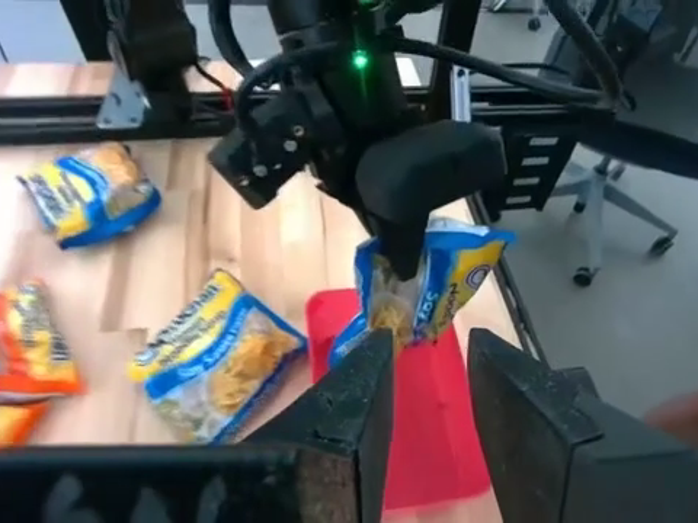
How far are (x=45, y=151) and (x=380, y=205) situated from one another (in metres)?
0.573

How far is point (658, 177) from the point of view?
1.856 meters

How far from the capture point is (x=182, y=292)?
49.6cm

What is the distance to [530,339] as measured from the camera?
18.58 inches

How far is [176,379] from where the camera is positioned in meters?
0.404

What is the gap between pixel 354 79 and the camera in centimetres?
23.5

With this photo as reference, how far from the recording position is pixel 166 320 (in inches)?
18.70

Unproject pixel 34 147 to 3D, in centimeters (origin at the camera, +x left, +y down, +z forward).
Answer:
(38.9, -14.2, 61.6)

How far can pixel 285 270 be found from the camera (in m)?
0.515

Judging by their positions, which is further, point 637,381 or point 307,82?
point 637,381

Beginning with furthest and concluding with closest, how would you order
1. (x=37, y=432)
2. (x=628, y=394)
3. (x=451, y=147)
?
(x=628, y=394) → (x=37, y=432) → (x=451, y=147)

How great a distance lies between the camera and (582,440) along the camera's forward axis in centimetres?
5.6

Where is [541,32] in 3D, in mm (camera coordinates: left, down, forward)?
(-1074, -1277, 2535)

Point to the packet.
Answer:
[420,291]

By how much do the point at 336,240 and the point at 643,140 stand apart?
104.1 centimetres

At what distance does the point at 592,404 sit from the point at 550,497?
0.015m

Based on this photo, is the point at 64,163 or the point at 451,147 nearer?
the point at 451,147

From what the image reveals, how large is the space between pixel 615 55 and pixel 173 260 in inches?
25.10
